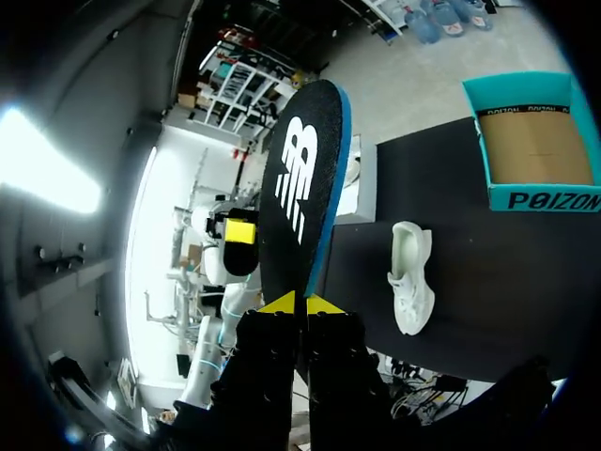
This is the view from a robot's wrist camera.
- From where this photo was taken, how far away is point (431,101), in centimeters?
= 118
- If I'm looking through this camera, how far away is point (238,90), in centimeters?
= 310
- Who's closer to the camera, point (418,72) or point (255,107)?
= point (418,72)
